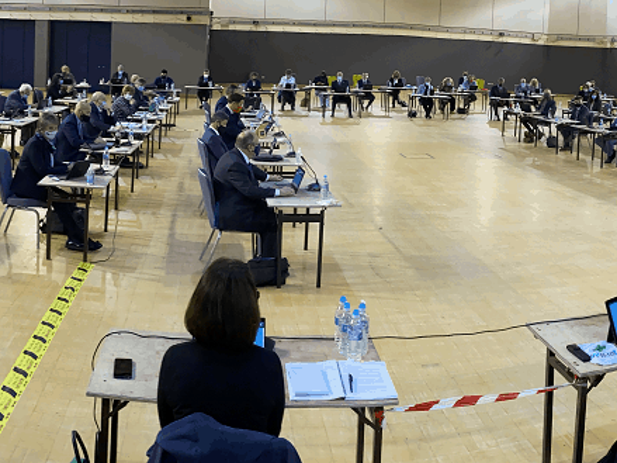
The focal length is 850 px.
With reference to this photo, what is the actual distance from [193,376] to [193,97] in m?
25.5

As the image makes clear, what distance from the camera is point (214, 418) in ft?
8.19

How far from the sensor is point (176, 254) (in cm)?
849

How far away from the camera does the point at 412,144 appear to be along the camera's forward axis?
63.4 ft

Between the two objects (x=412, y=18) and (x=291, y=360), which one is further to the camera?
(x=412, y=18)

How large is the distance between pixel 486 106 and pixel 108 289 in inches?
1079

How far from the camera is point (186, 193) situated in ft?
39.2

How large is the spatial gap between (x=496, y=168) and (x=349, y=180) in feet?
11.7

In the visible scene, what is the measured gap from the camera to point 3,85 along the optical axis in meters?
27.0

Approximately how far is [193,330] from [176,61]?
24.4 m

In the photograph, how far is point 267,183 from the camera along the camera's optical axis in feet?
25.3

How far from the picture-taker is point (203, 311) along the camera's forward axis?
2.59 m

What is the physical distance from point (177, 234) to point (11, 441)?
5.10 m

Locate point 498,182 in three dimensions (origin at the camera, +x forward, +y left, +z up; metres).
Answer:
(14.26, -3.02, 0.85)

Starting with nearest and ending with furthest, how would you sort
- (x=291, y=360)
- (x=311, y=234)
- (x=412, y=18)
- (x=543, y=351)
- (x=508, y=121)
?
(x=291, y=360), (x=543, y=351), (x=311, y=234), (x=508, y=121), (x=412, y=18)

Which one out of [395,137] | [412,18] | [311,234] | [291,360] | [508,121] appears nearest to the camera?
[291,360]

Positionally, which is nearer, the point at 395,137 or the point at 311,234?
the point at 311,234

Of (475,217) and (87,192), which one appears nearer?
(87,192)

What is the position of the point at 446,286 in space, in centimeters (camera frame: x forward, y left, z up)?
(784, -118, -46)

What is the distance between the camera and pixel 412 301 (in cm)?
733

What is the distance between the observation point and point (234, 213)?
7.63 m

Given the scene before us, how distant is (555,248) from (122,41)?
19473mm

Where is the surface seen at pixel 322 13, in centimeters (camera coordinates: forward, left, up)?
(3354, -45, 873)
